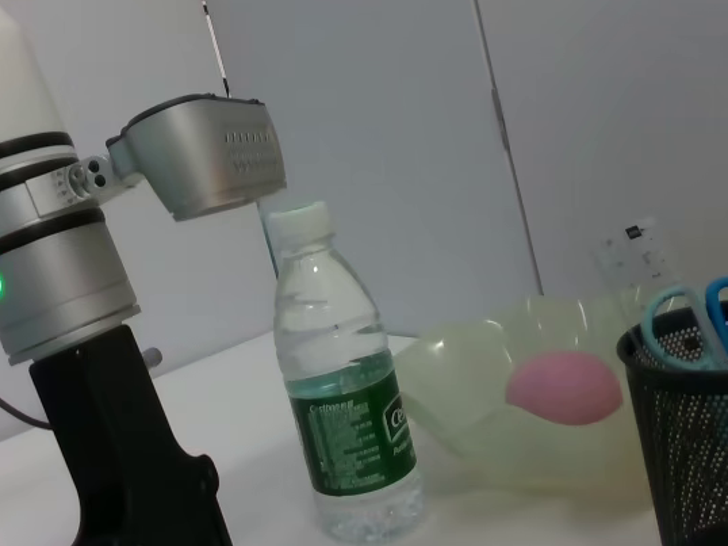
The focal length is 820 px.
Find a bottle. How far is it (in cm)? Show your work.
Position in the image: (329, 333)
Opposite edges: (285, 388), (393, 361)
Apparent span = √((393 − 285)² + (388 − 361)²) = 111 px
True span ≈ 5.8 cm
Distance = focal length × true span ÷ apparent span = 820 × 5.8 ÷ 111 = 42.8 cm
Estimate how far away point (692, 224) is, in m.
0.518
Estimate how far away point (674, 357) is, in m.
0.339
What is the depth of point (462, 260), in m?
0.704
